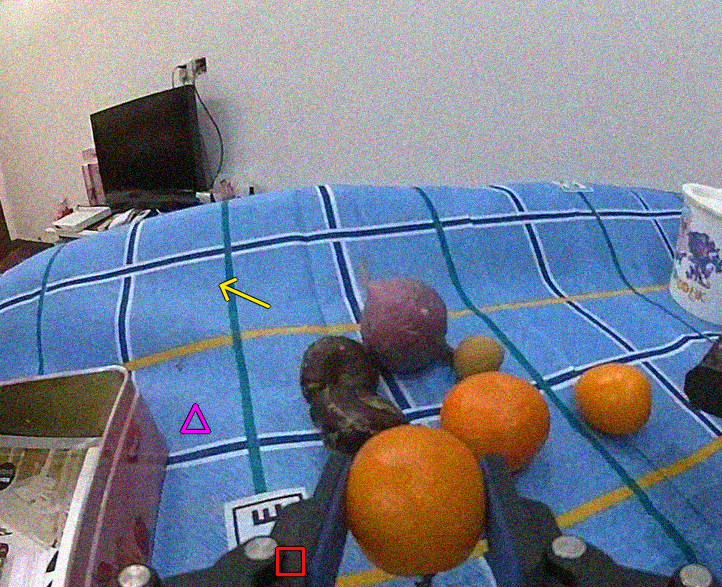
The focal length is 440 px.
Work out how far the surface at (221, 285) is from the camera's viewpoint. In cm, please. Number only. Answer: 28.2
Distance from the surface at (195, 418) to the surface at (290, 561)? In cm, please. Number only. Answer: 15.7
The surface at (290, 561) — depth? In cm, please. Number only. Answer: 7.0
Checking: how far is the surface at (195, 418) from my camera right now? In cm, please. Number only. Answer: 20.8
